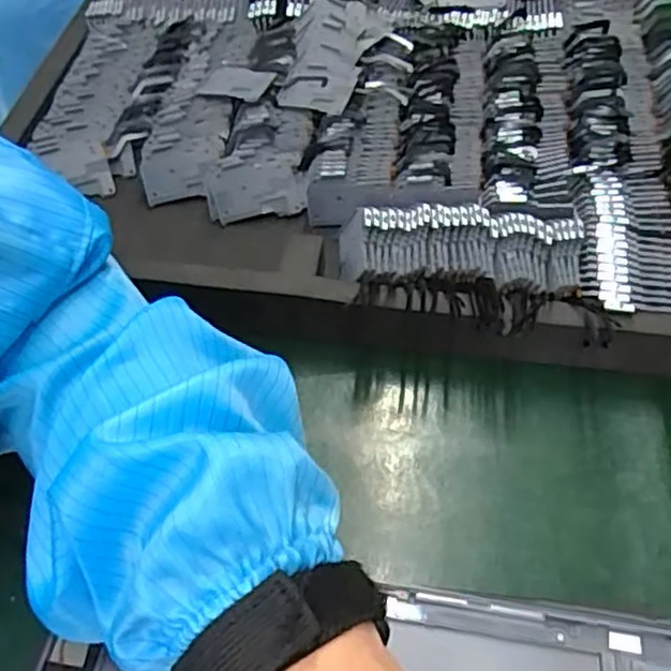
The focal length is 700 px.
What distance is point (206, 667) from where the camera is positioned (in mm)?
203

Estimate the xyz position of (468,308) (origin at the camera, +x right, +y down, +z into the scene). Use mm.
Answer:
(66, -14, 347)

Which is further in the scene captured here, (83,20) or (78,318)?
(83,20)

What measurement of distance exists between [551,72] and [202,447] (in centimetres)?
35.6

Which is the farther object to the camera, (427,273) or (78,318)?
(427,273)

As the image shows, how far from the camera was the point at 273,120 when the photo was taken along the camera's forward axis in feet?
1.398

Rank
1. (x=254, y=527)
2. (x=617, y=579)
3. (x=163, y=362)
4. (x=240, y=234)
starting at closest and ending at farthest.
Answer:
1. (x=254, y=527)
2. (x=163, y=362)
3. (x=617, y=579)
4. (x=240, y=234)

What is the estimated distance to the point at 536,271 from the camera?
14.14 inches

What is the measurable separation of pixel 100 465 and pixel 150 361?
57 millimetres

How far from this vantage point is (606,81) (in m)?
0.427

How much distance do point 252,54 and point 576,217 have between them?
249 millimetres

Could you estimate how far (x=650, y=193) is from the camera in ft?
1.236

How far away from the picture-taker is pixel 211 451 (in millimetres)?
216

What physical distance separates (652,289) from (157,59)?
35.2 cm

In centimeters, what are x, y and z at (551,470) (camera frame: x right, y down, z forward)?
(10.5, 6.5, 34.6)

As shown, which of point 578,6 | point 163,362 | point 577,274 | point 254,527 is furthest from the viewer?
point 578,6

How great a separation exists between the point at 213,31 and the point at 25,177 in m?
0.258

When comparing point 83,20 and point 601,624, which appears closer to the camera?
point 601,624

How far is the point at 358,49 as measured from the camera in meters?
0.449

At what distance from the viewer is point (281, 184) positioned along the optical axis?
41.2 centimetres

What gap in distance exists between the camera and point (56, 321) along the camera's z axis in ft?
0.909

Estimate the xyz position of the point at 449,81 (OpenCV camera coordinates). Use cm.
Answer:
(7.4, -16.4, 44.2)

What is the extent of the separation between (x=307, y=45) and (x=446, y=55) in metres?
0.093
